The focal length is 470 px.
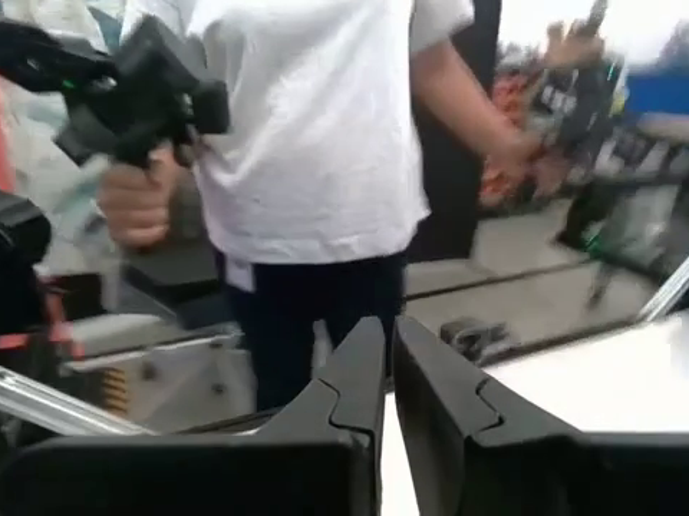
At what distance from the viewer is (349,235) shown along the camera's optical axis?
634mm

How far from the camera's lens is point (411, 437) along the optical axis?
0.271 feet

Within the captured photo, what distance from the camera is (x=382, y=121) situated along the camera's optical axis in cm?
59.5

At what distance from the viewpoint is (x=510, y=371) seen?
55.1cm

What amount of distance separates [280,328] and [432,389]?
66.4 cm

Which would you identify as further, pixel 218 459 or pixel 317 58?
pixel 317 58

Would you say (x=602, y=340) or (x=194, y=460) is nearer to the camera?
(x=194, y=460)

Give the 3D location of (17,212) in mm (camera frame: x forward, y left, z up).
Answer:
(442, 316, 44)

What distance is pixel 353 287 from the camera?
696 millimetres

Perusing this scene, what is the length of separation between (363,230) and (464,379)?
0.57 meters

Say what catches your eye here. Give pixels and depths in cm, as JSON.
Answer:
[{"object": "white shirt", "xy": [309, 129], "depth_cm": 56.9}]

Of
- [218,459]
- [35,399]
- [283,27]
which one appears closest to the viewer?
[218,459]

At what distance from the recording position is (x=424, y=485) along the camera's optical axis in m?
0.08

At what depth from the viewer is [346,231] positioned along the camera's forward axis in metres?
0.63

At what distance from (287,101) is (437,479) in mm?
543

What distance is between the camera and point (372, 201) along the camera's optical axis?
626mm

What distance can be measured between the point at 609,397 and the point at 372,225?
0.35 meters

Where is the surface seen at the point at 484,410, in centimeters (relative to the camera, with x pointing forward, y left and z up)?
(6.4, -1.9, -2.1)
